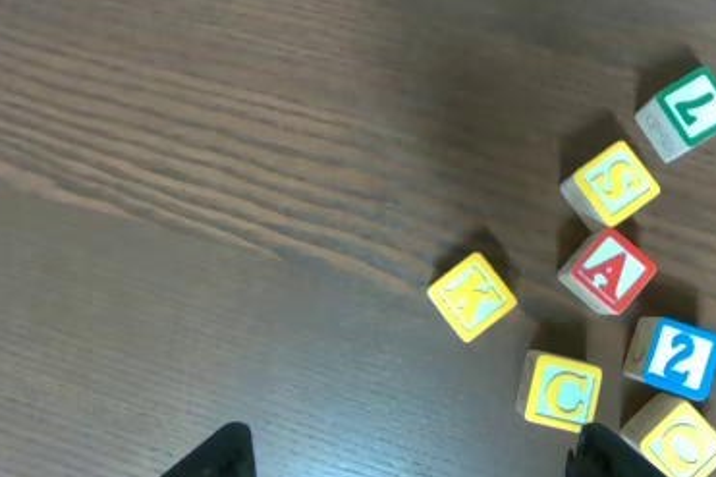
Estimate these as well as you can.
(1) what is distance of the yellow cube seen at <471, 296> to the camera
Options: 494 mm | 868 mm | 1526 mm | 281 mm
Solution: 281 mm
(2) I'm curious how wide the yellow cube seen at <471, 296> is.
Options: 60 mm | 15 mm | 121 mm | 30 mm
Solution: 30 mm
